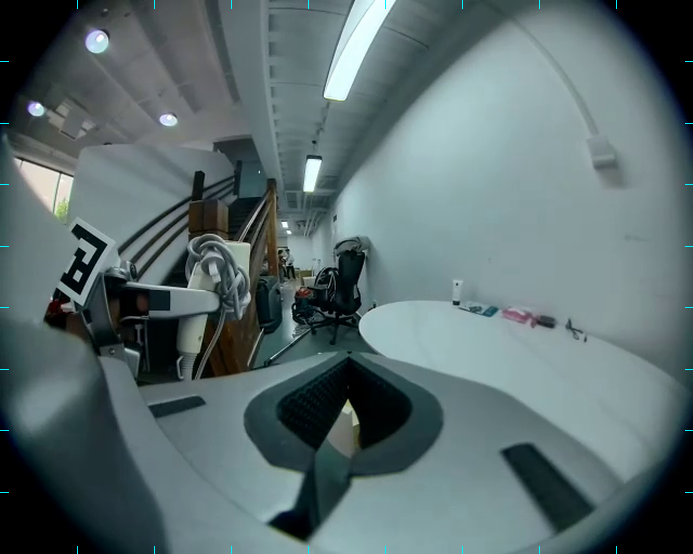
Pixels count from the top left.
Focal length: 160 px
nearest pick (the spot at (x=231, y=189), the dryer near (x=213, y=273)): The dryer near (x=213, y=273)
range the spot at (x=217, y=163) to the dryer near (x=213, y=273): 4.32 m
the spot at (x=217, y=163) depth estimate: 2.57 m
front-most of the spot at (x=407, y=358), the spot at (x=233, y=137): The spot at (x=407, y=358)
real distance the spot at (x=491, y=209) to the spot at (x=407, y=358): 0.71 m
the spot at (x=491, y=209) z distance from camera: 0.56 m
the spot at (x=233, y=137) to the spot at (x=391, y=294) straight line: 5.75 m
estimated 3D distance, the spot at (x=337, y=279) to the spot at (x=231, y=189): 3.90 m
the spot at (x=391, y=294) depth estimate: 1.44 m
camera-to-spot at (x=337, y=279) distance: 1.75 m
